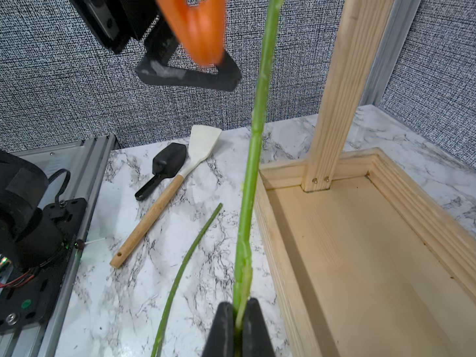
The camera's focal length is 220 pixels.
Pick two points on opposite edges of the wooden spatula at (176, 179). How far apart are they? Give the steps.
Physical span ~ 27.6 cm
Endpoints: (137, 245), (209, 126)
Apparent span = sqrt((209 - 137)**2 + (245 - 126)**2) = 139 px
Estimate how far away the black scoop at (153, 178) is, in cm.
44.6
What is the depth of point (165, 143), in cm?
54.3
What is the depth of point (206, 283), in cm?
29.6
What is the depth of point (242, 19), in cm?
47.9
